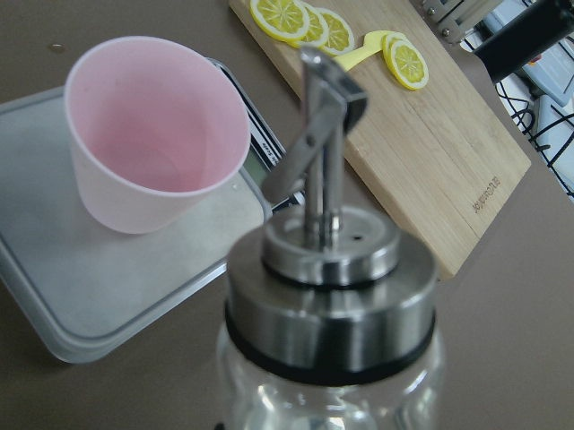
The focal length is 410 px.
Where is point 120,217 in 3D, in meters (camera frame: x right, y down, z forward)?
(-0.080, 0.002, 0.198)

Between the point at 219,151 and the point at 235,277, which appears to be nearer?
the point at 235,277

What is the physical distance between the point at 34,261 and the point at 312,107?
161 millimetres

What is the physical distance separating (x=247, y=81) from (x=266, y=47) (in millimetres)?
40

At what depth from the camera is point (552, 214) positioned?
524 millimetres

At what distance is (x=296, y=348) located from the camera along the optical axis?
0.16 m

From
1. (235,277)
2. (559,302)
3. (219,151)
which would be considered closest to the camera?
(235,277)

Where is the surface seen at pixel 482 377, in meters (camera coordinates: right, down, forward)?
(0.176, 0.149, 0.375)

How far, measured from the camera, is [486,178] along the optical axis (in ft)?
1.50

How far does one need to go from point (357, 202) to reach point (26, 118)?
0.845ft

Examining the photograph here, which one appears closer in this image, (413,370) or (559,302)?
(413,370)

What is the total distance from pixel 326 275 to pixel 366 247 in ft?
0.07

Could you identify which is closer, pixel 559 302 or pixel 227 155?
pixel 227 155

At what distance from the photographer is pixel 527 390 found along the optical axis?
39.7 centimetres

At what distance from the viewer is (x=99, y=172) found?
0.508ft

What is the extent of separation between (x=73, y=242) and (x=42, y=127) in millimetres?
68

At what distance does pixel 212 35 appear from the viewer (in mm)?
364

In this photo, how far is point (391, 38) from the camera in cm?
44.2

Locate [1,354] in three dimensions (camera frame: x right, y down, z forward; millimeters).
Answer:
(-152, 75, 219)

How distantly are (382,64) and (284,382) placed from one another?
0.36 m

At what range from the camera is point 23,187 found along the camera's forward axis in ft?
0.71

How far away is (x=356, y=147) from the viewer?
37.6cm

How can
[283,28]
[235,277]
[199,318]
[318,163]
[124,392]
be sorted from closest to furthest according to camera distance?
[318,163]
[235,277]
[124,392]
[199,318]
[283,28]
